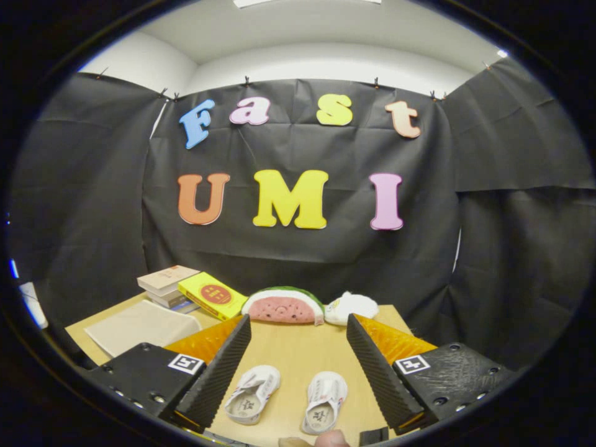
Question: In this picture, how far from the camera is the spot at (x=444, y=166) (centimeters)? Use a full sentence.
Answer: Looking through the camera, the spot at (x=444, y=166) is about 81.9 centimeters away.

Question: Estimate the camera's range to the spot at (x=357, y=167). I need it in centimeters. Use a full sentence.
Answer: The spot at (x=357, y=167) is at a depth of 89.7 centimeters.

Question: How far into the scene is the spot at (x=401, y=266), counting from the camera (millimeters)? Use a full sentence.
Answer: Relative to the camera, the spot at (x=401, y=266) sits at a depth of 883 millimeters.

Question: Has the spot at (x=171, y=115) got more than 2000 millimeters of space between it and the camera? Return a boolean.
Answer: False

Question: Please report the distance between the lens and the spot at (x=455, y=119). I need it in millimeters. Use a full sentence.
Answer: The distance from the camera to the spot at (x=455, y=119) is 708 millimeters.

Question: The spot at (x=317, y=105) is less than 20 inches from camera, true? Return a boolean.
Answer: False

